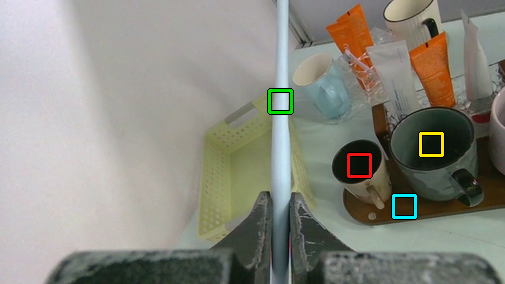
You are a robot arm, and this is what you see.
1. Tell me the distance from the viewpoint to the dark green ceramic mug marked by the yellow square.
38.2cm
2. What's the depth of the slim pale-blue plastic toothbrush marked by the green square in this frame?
13.8cm
